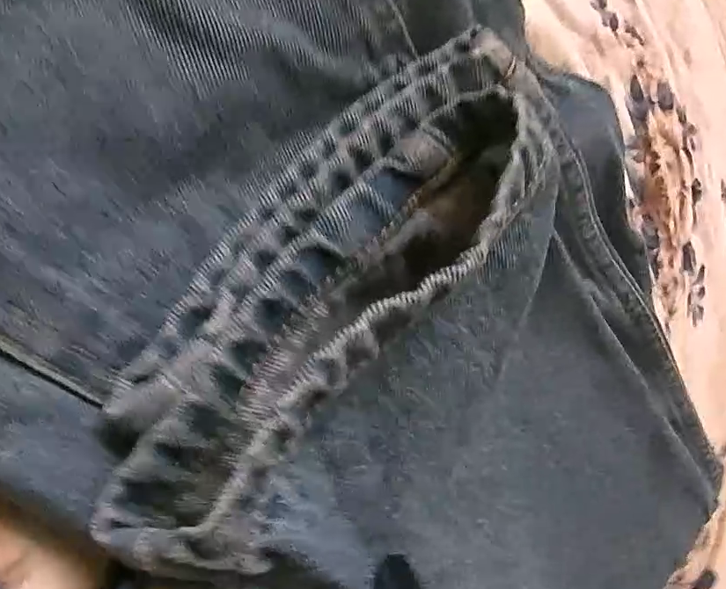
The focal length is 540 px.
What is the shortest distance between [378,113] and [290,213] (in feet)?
0.128

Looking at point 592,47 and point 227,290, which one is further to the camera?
point 592,47

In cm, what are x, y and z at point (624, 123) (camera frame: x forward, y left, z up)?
(28.6, -15.8, 10.9)

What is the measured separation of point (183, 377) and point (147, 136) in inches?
2.19

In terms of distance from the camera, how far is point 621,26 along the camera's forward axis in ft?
0.990

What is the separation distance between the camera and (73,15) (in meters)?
0.100

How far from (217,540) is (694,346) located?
1.374 ft

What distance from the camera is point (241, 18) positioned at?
12.4 cm

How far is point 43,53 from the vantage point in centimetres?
9.7

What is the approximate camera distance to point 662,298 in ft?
1.070

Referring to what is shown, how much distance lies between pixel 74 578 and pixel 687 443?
0.902 ft

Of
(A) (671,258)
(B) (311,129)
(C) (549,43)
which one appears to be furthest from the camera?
(A) (671,258)

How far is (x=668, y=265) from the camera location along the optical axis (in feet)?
1.091

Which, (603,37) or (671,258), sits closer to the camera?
(603,37)

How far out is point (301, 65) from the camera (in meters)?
0.136

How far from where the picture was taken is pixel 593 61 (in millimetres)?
271

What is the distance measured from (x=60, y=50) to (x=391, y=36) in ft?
0.313

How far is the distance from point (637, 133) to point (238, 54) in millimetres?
271

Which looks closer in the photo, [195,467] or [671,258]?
[195,467]

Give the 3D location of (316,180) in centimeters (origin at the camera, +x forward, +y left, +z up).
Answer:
(13.3, 1.1, 2.9)

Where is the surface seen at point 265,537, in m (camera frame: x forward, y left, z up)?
(0.101, 0.019, -0.050)

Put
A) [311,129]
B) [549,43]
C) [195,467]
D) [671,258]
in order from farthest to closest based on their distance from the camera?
[671,258] → [549,43] → [311,129] → [195,467]

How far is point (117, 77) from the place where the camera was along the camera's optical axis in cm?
10.7
